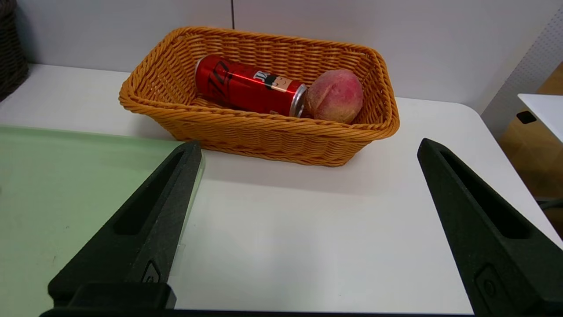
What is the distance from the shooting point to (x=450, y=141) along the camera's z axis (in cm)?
42.2

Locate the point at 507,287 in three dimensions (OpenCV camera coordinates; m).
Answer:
(0.057, 0.032, 0.073)

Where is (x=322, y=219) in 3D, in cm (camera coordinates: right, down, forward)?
(4.3, 6.3, 31.5)

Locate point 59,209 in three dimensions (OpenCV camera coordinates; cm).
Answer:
(-23.5, 4.9, 29.7)

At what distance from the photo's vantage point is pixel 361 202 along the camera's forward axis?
0.336 m

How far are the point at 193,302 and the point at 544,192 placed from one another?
1.778 m

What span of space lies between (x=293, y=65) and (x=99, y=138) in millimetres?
283

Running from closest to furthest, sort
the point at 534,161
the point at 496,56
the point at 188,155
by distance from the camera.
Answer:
the point at 188,155 → the point at 496,56 → the point at 534,161

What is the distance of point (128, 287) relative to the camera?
0.062 metres

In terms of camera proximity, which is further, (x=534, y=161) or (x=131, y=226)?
(x=534, y=161)

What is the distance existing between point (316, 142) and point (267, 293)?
0.159 m

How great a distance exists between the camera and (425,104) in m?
0.483

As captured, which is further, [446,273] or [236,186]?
[236,186]

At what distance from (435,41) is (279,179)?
30.9cm

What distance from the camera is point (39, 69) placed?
48.0cm

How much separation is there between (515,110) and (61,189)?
161.2 centimetres

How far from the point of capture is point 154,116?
11.47 inches

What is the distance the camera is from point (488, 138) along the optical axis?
433 millimetres

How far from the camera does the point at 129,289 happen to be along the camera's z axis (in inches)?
2.42

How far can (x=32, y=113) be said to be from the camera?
15.87 inches

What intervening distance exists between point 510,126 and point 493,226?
212.6 cm

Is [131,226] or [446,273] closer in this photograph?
[131,226]

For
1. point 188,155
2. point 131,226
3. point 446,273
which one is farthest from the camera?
point 446,273
